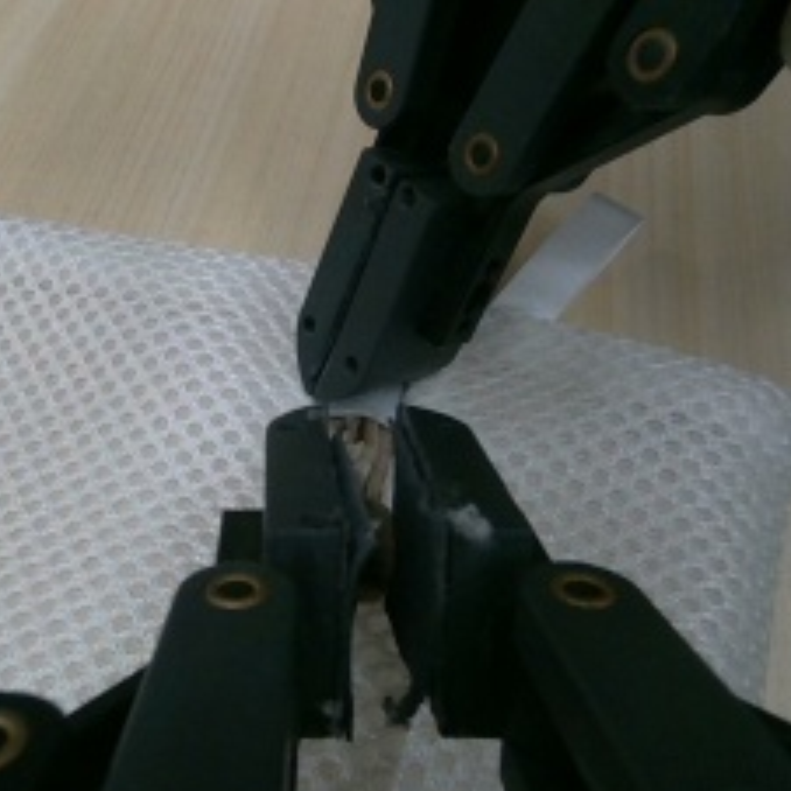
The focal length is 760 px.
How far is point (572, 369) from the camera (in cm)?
12.7
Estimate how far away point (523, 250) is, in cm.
15.0
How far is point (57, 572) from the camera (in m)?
0.12
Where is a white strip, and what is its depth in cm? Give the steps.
Pixel: (582, 260)
Edge pixels: (543, 241), (590, 282)
Apparent span = √((590 - 543)² + (282 - 241)²) = 62 px
Actual span ≈ 1.2 cm
Depth = focal length × actual span / apparent span = 760 × 1.2 / 62 = 14.7 cm
